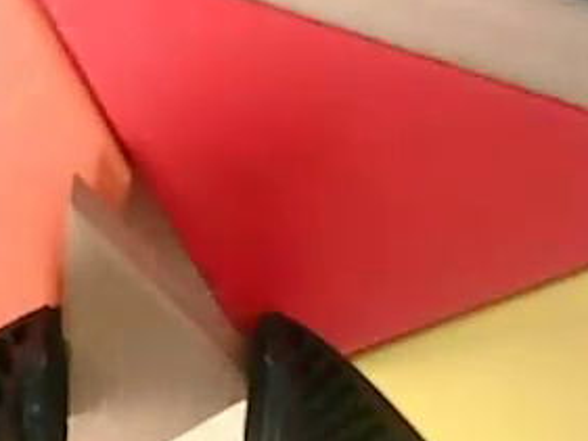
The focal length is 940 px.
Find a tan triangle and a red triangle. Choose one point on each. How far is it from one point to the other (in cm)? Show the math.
Tan triangle: at (126, 281), depth ~ 11.1 cm
Red triangle: at (367, 155), depth ~ 11.3 cm
Difference in the image plane ~ 3.2 cm
Depth difference = 11.3 - 11.1 = 0.2 cm
Straight-line distance = sqrt(difference in the image plane**2 + depth difference**2) = sqrt(3.2**2 + 0.2**2) = 3.2 cm
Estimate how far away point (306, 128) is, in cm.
11.2
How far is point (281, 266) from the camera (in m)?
0.120
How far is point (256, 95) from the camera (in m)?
0.110
